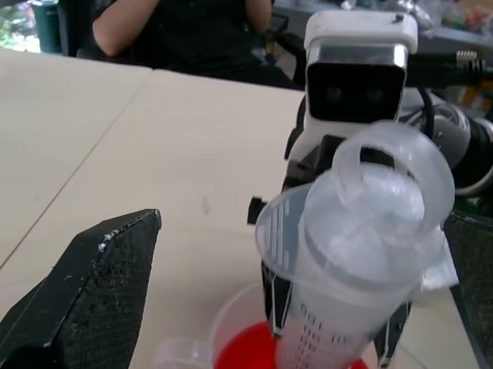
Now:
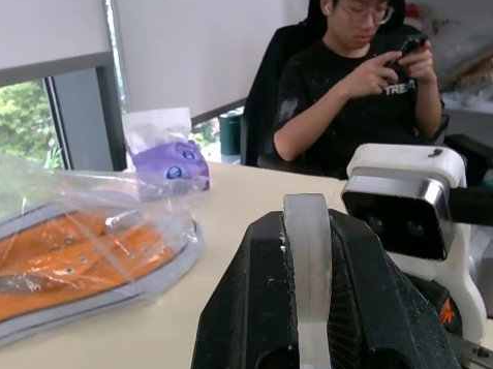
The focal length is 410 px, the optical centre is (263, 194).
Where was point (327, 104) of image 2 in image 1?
out of view
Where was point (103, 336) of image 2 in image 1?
out of view
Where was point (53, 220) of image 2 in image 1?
out of view
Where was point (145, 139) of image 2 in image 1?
out of view
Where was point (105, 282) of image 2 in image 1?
out of view
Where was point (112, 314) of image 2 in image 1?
out of view
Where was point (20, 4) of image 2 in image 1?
out of view
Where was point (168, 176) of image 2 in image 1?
out of view
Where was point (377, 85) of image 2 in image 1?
out of view
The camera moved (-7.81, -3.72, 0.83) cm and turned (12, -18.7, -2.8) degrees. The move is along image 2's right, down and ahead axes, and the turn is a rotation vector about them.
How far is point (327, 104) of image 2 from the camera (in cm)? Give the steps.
Match in image 1: out of view, so can't triangulate
Estimated depth ≈ 94.8 cm
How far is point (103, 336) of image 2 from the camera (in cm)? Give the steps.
Match in image 1: out of view, so can't triangulate
Estimated depth ≈ 39.2 cm
